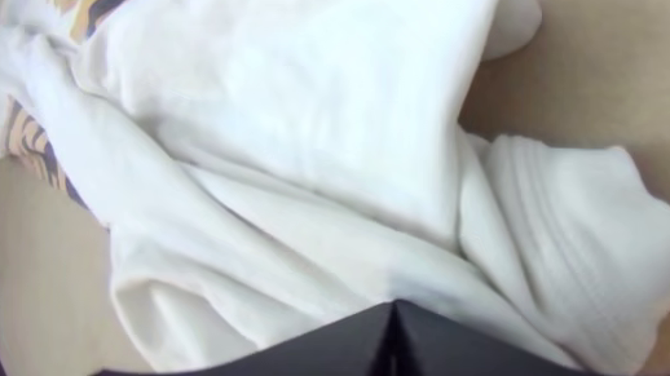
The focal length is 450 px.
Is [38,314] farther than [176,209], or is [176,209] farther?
[38,314]

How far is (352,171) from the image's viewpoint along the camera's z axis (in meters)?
0.125

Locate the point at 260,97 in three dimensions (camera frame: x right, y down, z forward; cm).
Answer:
(-2.5, -3.0, 14.4)

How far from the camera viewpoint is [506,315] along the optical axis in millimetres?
92

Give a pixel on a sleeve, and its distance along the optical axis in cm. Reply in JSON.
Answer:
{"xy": [605, 243], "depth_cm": 8.6}

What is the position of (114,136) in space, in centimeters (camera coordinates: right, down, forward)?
(-9.5, -2.2, 17.3)

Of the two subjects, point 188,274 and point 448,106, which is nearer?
point 448,106

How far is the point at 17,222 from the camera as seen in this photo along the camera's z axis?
36.2 centimetres

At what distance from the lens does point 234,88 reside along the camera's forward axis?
0.494ft

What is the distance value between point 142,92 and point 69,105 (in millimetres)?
61

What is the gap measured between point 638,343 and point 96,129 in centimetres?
21.4

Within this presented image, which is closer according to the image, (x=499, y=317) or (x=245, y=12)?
(x=499, y=317)

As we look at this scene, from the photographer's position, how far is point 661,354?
97mm

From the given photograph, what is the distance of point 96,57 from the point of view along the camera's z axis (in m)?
0.182

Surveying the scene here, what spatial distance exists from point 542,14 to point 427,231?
0.076 meters

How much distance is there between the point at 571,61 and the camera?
11.4 centimetres

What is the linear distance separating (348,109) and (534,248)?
0.208 ft

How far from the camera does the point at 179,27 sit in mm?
159
